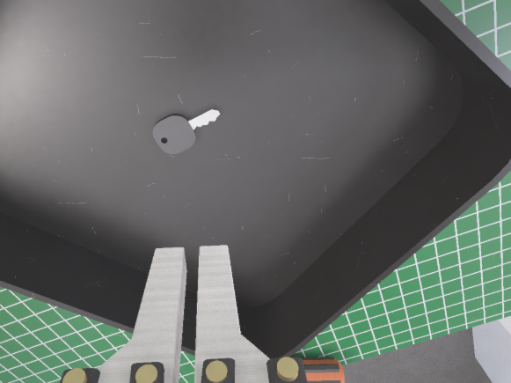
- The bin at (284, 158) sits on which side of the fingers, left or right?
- right
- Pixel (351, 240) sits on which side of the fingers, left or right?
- right
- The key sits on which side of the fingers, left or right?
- left
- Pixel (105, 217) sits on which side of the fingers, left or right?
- left
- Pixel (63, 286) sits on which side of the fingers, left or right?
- left
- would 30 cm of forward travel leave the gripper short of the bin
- no
